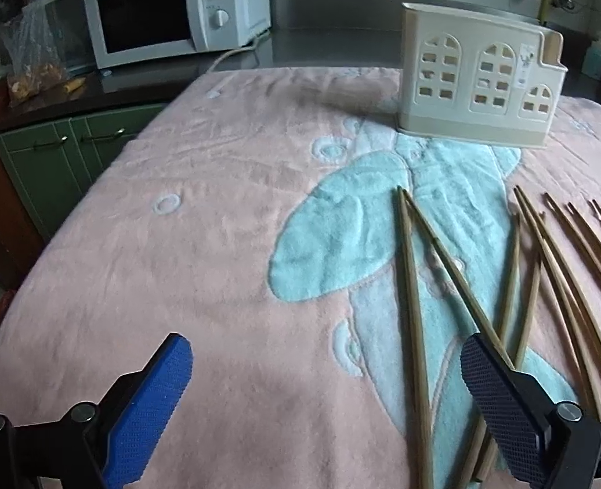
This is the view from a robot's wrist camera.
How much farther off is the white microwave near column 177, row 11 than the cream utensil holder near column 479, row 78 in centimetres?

36.4 cm.

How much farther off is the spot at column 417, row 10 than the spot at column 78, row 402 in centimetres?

10.8 cm.

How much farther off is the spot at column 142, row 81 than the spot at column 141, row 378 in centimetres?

59.1 cm.

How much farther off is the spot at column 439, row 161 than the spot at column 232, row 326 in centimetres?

11.9 cm.

